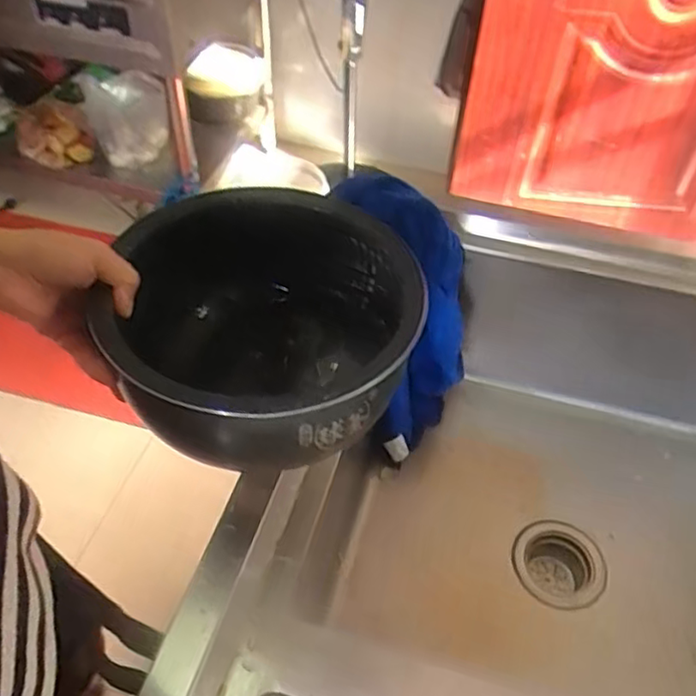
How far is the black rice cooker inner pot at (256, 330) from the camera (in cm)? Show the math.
Endpoints: (86, 319), (426, 319)
True size ≈ 26.7 cm
Size in pixels = 426 − 86 = 340 px
Focal length ≈ 670 px
Depth = focal length × true size ÷ size in pixels = 670 × 26.7 ÷ 340 = 52.6 cm
